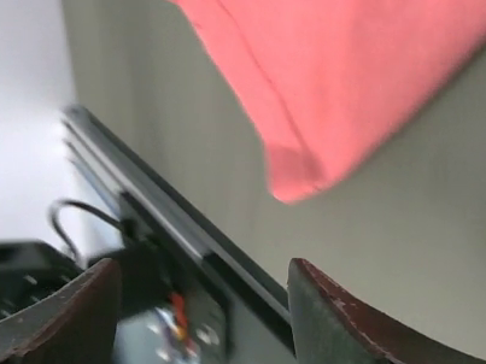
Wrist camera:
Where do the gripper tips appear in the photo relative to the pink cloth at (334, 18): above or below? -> The gripper tips appear below the pink cloth at (334, 18) in the photo.
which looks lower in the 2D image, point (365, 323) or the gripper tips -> In the 2D image, point (365, 323) appears lower than the gripper tips.
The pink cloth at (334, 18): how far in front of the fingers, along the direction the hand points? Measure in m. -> 0.085 m more.
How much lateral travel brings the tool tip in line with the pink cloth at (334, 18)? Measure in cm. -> 4.8 cm right or so.
